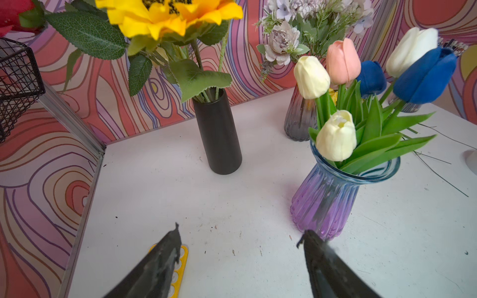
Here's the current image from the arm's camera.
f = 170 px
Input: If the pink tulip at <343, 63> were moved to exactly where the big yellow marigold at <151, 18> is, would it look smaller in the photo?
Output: No.
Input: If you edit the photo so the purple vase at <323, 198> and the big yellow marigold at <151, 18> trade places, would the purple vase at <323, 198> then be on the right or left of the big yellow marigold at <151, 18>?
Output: Left.
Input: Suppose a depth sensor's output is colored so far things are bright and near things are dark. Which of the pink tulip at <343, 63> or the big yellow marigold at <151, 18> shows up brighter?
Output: The pink tulip.
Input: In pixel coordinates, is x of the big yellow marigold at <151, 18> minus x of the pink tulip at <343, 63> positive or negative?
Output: Negative.
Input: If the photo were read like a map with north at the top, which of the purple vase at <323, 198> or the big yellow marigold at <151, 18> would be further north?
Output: The big yellow marigold.
